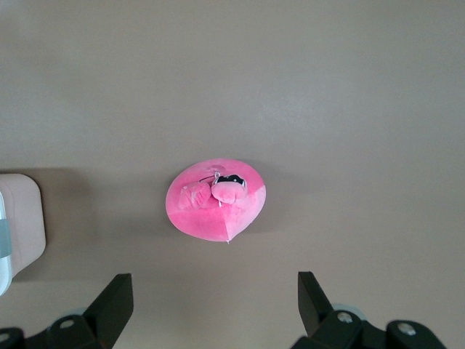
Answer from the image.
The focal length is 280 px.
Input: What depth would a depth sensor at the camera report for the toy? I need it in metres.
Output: Approximately 0.452 meters.
